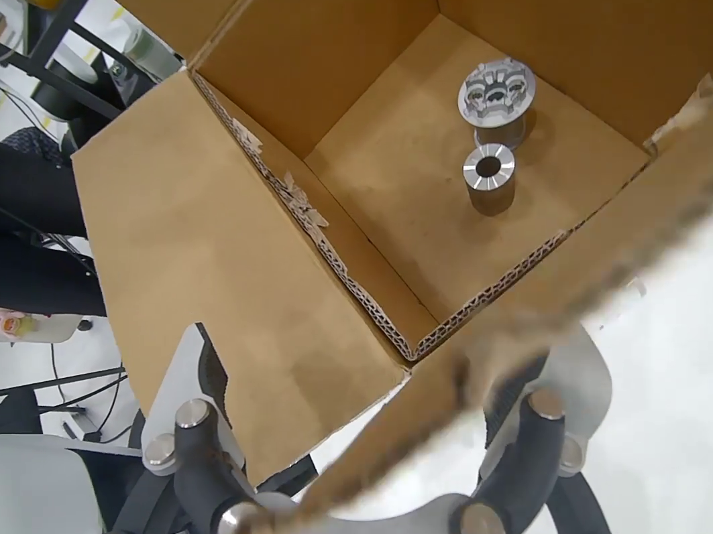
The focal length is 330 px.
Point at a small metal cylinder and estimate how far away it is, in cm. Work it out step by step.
Pixel: (489, 167)
Edges: (464, 179), (514, 179)
Apparent size = 514 - 464 = 50 px
Actual size ≈ 3.7 cm
Distance from the camera = focal length * actual size / apparent size = 330 * 3.7 / 50 = 24.4 cm
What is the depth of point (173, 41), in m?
0.236
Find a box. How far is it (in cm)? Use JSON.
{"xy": [280, 197], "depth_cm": 18.9}
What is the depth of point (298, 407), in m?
0.157
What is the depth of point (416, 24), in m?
0.328
